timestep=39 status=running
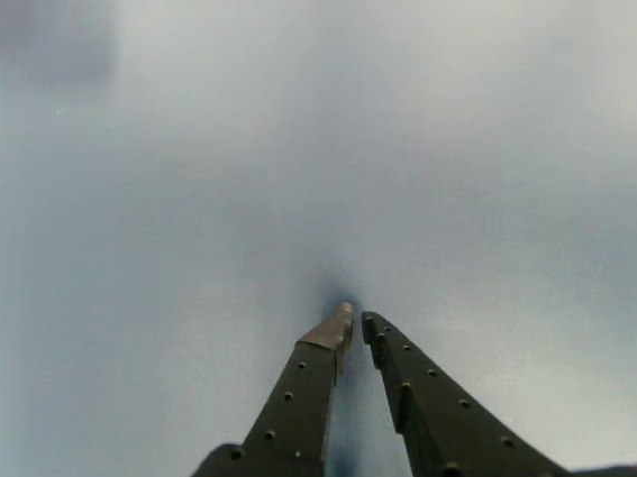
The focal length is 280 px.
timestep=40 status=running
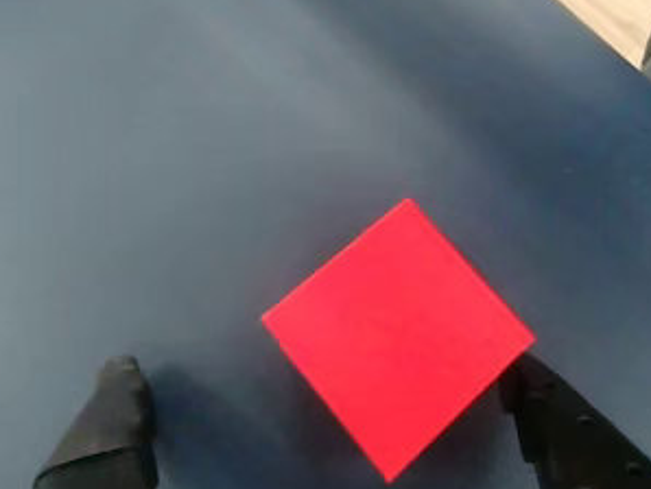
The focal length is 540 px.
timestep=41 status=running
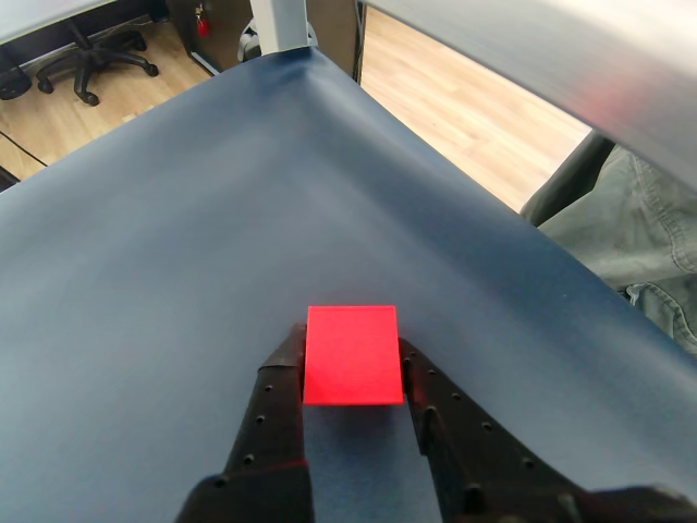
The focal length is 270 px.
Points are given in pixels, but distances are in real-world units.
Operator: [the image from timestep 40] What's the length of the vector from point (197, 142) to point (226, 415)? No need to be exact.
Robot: Best guess: 7 cm.
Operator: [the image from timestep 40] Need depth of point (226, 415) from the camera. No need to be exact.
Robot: Close to 13 cm.
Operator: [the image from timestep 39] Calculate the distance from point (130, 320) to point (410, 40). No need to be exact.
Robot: About 20 cm, straight-line.
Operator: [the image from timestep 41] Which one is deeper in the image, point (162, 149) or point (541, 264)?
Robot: I'd go with point (162, 149).
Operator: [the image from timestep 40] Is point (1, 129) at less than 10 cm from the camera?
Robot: No.
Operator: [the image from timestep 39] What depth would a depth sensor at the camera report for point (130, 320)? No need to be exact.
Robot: It's 14 cm away.
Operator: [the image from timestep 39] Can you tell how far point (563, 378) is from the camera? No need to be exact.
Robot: Around 13 cm.
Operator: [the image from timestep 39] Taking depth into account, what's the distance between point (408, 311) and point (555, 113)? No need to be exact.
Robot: About 13 cm, straight-line.
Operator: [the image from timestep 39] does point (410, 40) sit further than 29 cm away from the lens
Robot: No.
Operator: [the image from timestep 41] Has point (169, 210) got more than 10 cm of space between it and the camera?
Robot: Yes.
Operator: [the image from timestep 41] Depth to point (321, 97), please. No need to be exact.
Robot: Maybe 21 cm.
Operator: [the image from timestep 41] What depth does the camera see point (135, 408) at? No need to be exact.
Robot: 13 cm from the camera.
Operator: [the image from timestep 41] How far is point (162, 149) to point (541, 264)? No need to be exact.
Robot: It comes to 26 cm.
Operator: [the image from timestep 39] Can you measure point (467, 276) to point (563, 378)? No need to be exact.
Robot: That's roughly 6 cm.
